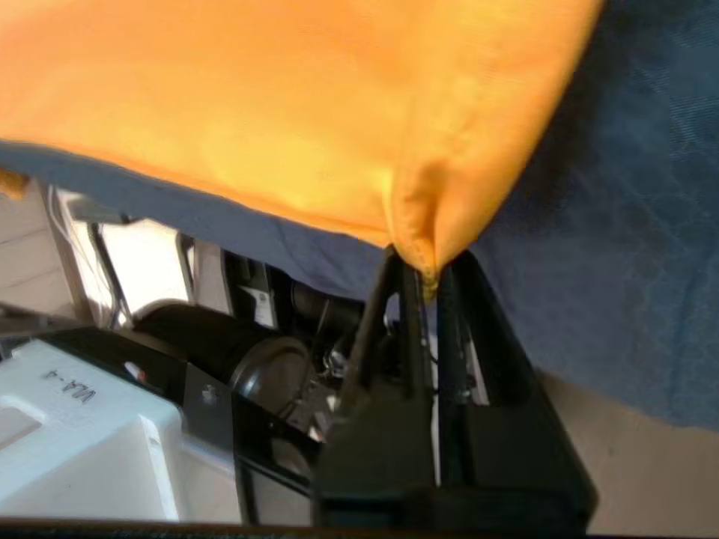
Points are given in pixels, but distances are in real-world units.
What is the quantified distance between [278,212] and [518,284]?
7.6 cm

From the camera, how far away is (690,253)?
0.333ft

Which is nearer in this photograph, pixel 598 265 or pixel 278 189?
pixel 598 265

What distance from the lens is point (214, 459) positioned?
0.316 meters

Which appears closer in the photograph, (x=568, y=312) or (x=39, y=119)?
(x=568, y=312)

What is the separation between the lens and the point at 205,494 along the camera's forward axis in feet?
1.102

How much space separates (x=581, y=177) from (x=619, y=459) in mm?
882

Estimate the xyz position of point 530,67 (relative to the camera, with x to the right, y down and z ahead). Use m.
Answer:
(0.032, -0.037, 0.087)

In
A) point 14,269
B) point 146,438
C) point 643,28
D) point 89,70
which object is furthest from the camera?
point 14,269

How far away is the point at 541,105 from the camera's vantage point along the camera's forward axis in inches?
3.58

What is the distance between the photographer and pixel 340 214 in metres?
0.138

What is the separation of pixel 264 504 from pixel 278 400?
0.491ft

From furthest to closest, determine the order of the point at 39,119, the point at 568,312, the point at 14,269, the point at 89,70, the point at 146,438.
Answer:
the point at 14,269 → the point at 146,438 → the point at 39,119 → the point at 89,70 → the point at 568,312

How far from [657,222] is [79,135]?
0.206 metres

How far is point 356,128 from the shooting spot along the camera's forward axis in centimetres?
12.6

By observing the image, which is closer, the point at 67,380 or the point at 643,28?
the point at 643,28

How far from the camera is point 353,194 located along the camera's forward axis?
0.437 feet

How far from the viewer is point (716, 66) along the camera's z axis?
0.266ft

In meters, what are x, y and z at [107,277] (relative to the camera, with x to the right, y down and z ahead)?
(-0.685, 0.021, 1.362)

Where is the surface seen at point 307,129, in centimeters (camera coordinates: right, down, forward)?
(-1.4, -3.9, 13.5)

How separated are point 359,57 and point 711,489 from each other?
933 millimetres

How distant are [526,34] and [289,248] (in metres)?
0.127

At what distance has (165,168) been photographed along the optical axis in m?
0.178
